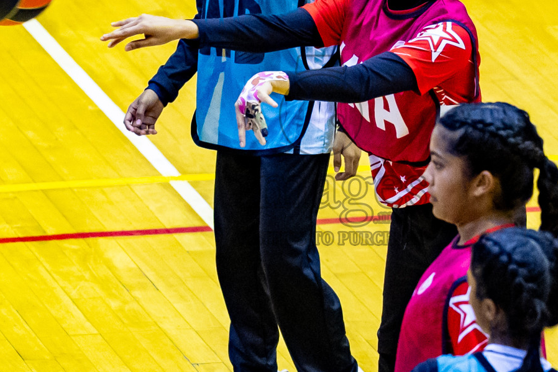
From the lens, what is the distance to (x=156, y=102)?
31.3ft

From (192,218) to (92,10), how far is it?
3.92 m

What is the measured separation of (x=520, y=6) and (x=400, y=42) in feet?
31.3

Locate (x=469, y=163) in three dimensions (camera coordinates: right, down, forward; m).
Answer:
(0.46, -0.06, 6.40)

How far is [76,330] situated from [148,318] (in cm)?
38

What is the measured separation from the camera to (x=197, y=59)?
9.92 metres

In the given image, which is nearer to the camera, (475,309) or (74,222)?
(475,309)

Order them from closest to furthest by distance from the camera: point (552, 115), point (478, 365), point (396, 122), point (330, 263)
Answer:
point (478, 365)
point (396, 122)
point (330, 263)
point (552, 115)

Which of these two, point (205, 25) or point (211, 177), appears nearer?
point (205, 25)

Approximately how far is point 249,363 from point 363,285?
1.95 metres

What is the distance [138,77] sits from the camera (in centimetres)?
1555

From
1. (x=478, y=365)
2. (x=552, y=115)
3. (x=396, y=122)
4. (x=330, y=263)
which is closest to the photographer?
(x=478, y=365)

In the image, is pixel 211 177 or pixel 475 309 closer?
pixel 475 309

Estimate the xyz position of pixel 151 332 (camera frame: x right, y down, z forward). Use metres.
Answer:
(-0.54, 0.62, 11.24)

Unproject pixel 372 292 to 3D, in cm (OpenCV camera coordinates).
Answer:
(42, 48, 1185)

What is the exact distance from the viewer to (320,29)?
8.45 metres

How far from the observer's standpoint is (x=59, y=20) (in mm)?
16596

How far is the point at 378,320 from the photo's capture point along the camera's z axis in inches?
448

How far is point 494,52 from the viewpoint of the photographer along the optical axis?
53.1 feet

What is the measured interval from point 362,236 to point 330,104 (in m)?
3.15

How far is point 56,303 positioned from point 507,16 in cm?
618

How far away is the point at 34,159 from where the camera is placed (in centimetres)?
1390

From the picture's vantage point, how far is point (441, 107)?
789 cm
